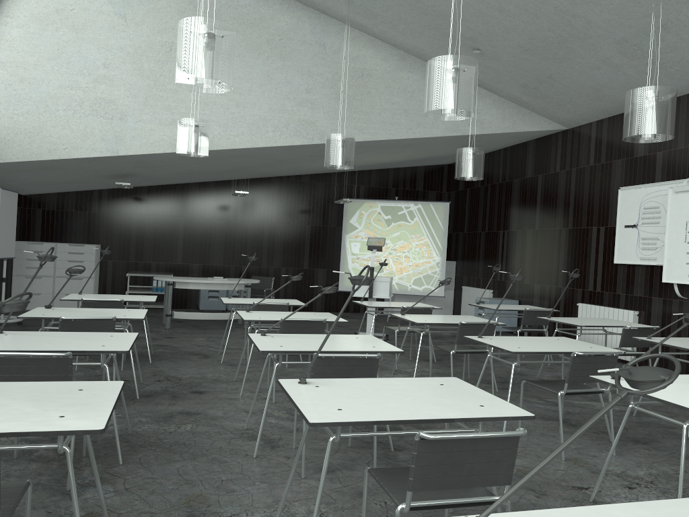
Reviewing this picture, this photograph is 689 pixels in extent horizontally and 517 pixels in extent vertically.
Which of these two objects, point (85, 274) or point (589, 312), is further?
point (85, 274)

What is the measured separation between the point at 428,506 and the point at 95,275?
9.57 meters

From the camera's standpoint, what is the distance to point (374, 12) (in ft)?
24.6

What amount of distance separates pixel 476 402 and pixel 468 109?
7.47ft

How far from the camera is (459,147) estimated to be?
9.89 meters

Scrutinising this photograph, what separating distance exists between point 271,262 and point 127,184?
353 cm

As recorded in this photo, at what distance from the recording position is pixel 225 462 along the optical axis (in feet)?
11.4

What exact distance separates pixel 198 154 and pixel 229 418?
3311 millimetres

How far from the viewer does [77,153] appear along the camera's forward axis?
7.12 meters

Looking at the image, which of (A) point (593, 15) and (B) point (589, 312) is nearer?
(A) point (593, 15)

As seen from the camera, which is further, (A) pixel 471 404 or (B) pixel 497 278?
(B) pixel 497 278

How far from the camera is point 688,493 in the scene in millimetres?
3351

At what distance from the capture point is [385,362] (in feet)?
22.6

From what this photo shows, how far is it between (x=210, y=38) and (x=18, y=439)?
107 inches

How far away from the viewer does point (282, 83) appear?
25.6ft

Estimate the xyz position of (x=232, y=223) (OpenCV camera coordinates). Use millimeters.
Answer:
(-2175, -673, 11583)

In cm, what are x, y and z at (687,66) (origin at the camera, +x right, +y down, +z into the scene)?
(365, -204, 636)

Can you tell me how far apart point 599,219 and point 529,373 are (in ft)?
9.07

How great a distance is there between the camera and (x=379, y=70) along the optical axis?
8161mm

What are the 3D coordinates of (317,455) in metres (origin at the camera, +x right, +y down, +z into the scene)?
(-0.16, 1.21, 3.67)

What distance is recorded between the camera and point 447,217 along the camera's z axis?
1120 cm

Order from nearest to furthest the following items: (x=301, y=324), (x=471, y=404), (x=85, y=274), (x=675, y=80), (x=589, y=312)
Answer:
(x=471, y=404), (x=301, y=324), (x=675, y=80), (x=589, y=312), (x=85, y=274)

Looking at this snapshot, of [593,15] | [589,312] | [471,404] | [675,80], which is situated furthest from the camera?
[589,312]
